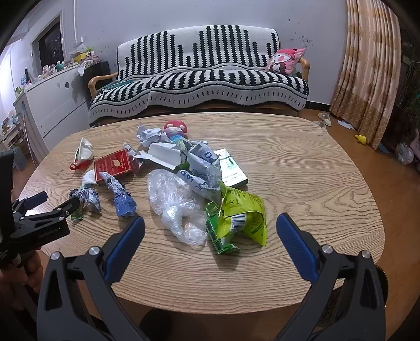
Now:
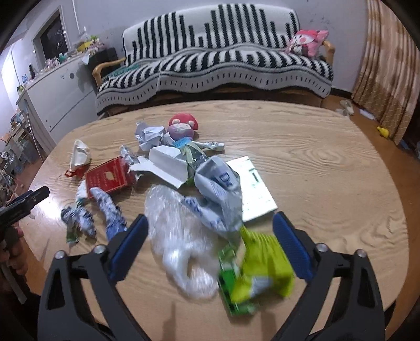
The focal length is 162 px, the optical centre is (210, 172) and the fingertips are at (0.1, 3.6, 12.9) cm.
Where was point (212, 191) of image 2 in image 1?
[199, 162]
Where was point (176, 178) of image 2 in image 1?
[171, 164]
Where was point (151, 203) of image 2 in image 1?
[153, 178]
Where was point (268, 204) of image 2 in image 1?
[241, 177]
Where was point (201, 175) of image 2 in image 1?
[192, 153]
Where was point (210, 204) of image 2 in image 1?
[198, 175]
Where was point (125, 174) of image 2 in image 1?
[130, 161]
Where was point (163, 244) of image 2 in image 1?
[162, 204]
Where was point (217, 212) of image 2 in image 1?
[203, 178]
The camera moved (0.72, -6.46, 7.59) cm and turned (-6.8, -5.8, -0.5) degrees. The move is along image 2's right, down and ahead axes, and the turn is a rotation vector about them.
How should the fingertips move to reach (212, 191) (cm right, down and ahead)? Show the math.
In image 1: (199, 162)
Lens distortion: small
Without the rotation = (199, 162) rotated by (6.8, 5.8, 0.5) degrees = (216, 142)
Shift in y = 142 - 191 = -49 px
Pixels from centre = 142 - 172 = -30 px
Depth = (focal length * move down - pixels from centre * move ahead) / shift = (162 * (-6.46) - (-30) * 7.59) / (-49) = (-1046.52 - (-227.7)) / (-49) = -818.82 / (-49) = 16.7 cm
Right of the camera = (x - centre x) * depth / focal length = (212 - 210) * 16.7 / 162 = 0.2 cm
Down from the camera = (y - centre y) * depth / focal length = (191 - 172) * 16.7 / 162 = 2.0 cm
From the fingertips = (right, down, depth) - fingertips = (0.2, 2.0, 16.7) - (0.1, 3.6, 12.9) = (0.1, -1.6, 3.8) cm
Between the fingers? no
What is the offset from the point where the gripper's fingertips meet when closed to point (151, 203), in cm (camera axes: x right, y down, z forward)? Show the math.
In image 1: (153, 178)
Lens distortion: small
Without the rotation = (153, 178) rotated by (6.8, 5.8, 0.5) degrees = (171, 158)
Shift in y = 158 - 203 = -45 px
Pixels from centre = 158 - 172 = -14 px
Depth = (focal length * move down - pixels from centre * move ahead) / shift = (162 * (-6.46) - (-14) * 7.59) / (-45) = (-1046.52 - (-106.26)) / (-45) = -940.26 / (-45) = 20.9 cm
Right of the camera ≈ -8.1 cm
Down from the camera ≈ 4.3 cm
From the fingertips = (right, down, depth) - fingertips = (-8.1, 4.3, 20.9) - (0.1, 3.6, 12.9) = (-8.2, 0.7, 8.0) cm
Between the fingers? no
